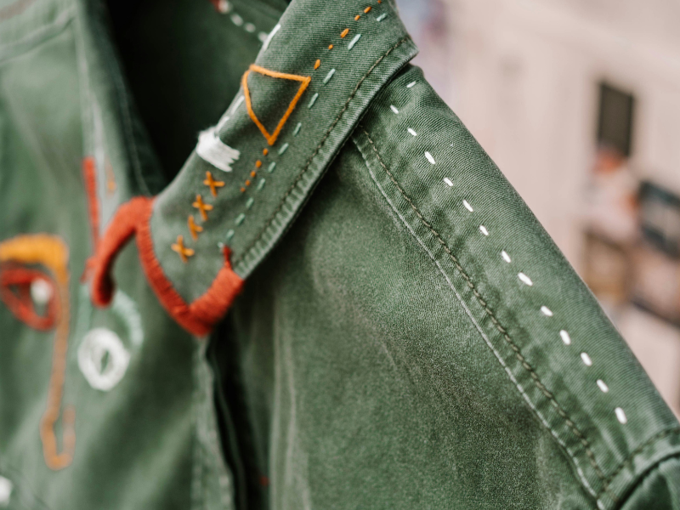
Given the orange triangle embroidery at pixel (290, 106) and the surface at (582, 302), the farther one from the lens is the orange triangle embroidery at pixel (290, 106).
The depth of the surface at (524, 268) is twenty centimetres.
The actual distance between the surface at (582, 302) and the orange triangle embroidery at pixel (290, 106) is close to ten centimetres.
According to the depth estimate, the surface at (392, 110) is twenty-two centimetres from the camera.
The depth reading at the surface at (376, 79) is twenty-two centimetres.
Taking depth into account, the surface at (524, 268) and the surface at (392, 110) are six centimetres apart.
